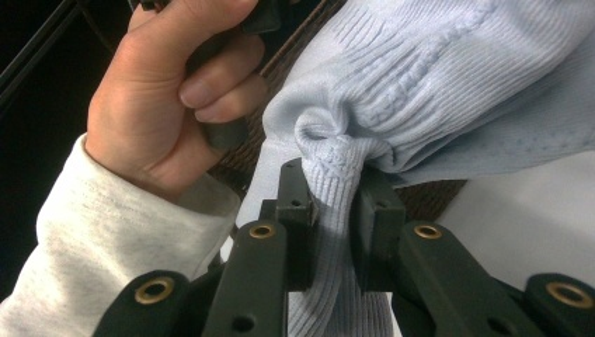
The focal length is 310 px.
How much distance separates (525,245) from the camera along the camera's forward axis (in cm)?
23.8

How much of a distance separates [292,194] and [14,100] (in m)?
1.348

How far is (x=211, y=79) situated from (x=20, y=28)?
122.1cm

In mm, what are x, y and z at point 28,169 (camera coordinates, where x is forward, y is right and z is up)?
(1128, -999, -4)

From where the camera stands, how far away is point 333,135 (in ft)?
0.305

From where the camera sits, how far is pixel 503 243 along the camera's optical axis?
248 mm

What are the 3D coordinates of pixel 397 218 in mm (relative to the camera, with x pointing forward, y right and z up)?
(77, 25, -13)

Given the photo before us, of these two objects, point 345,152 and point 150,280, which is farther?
point 345,152

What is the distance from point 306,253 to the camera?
3.12 inches

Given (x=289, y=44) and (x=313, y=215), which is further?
(x=289, y=44)

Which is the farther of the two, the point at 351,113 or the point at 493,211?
the point at 493,211

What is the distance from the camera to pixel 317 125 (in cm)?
9.4

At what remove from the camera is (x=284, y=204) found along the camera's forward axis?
79mm

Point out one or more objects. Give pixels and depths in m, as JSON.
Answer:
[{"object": "garment", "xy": [421, 90], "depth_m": 0.089}]

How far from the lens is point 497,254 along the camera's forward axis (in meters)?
0.246

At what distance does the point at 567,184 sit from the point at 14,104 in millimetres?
1423

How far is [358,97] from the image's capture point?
3.53 inches

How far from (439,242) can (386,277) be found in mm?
19
